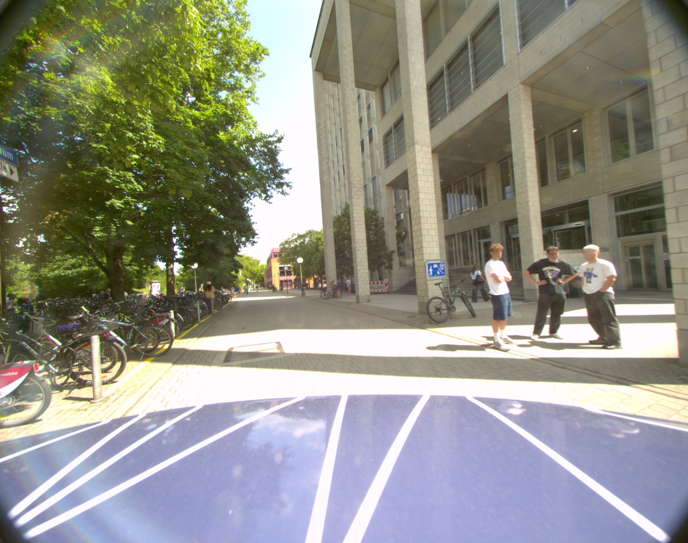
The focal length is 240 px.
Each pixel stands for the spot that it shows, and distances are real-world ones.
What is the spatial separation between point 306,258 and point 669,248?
41.4 metres

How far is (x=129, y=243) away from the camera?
27.0ft

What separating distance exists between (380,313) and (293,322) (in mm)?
3423

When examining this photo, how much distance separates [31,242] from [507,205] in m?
25.0

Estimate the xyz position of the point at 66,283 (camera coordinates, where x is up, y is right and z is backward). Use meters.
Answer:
(-0.91, -27.54, -23.83)

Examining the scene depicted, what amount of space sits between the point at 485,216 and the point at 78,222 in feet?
68.5

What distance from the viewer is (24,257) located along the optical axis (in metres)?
11.6

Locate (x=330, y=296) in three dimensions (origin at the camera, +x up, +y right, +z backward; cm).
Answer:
(-167, -110, -1777)

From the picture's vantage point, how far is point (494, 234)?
55.6 ft

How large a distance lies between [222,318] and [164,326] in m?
5.46

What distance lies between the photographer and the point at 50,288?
26.6 m

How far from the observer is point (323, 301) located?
1749cm

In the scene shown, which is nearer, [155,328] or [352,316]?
[155,328]

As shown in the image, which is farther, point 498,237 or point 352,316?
point 498,237

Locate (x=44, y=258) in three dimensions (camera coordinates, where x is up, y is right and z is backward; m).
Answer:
(0.69, -13.66, -10.99)

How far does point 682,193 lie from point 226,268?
1893 inches

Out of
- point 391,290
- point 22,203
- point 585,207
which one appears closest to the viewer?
point 22,203

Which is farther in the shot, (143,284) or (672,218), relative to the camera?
(143,284)

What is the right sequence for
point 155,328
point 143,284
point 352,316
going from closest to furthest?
point 155,328
point 352,316
point 143,284

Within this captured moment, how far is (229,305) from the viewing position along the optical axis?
739 inches

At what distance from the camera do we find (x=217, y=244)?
1035 centimetres

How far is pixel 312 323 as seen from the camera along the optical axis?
8694mm

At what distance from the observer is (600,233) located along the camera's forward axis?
11.8m
